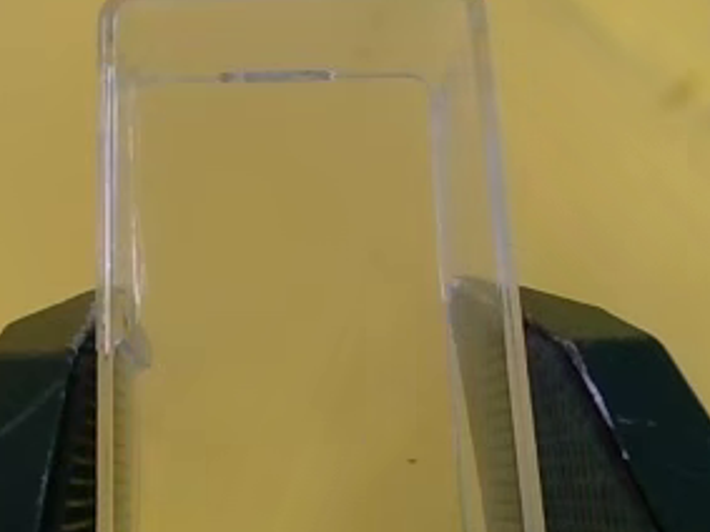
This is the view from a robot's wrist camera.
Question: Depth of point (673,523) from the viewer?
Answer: 0.066 m

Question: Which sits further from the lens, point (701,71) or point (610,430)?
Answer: Point (701,71)

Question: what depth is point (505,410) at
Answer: 0.085 m

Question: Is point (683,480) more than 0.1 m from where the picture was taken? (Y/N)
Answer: N

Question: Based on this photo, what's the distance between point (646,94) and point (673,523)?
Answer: 0.114 m

